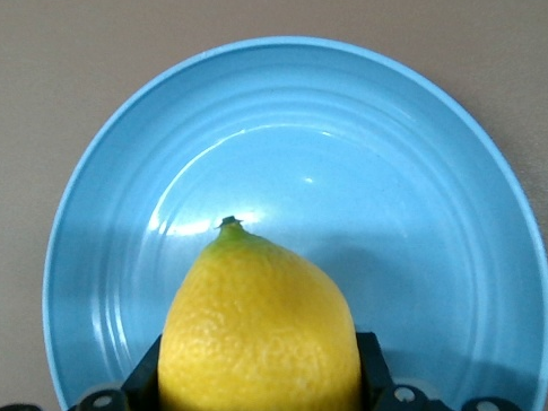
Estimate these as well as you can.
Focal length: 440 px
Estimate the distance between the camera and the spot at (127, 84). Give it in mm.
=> 220 millimeters
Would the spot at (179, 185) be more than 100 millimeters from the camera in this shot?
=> yes
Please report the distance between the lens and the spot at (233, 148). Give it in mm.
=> 188 millimeters
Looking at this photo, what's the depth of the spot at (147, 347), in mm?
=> 197 millimeters
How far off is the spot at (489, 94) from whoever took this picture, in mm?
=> 159 millimeters
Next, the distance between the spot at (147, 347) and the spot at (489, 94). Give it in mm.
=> 176 millimeters
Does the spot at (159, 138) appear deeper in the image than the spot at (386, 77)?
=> yes
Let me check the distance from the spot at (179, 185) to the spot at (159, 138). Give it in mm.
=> 22 millimeters
